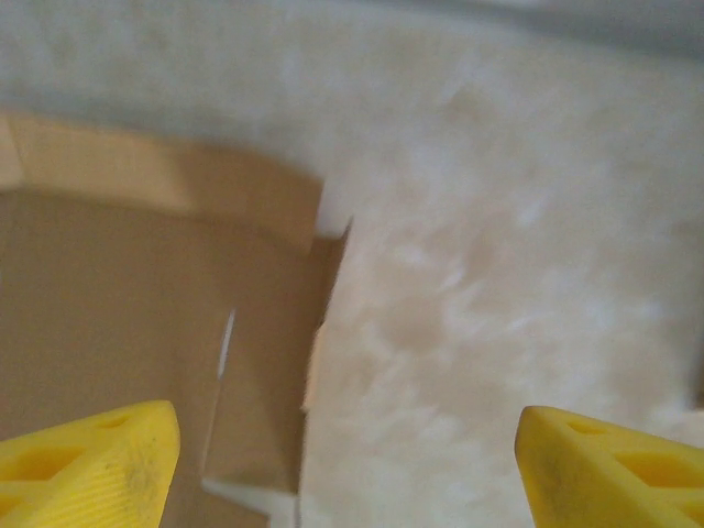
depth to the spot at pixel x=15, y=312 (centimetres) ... 25.6
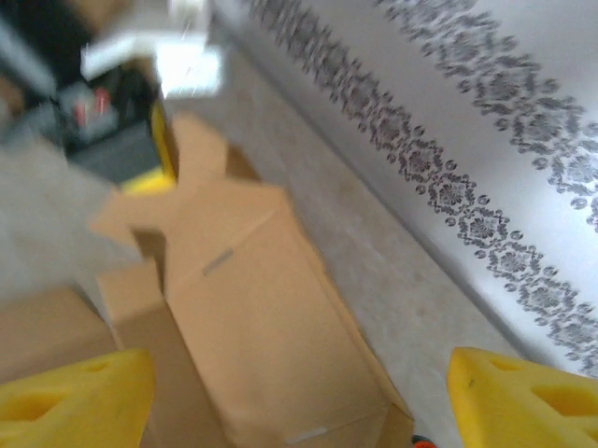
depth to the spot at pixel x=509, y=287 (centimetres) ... 49.3
